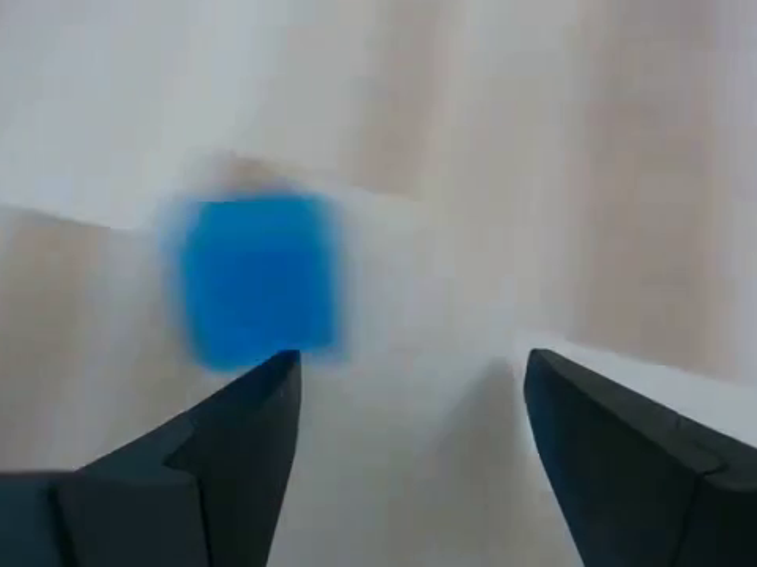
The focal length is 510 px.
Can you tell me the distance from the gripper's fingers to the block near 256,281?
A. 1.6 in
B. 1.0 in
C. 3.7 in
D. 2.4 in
A
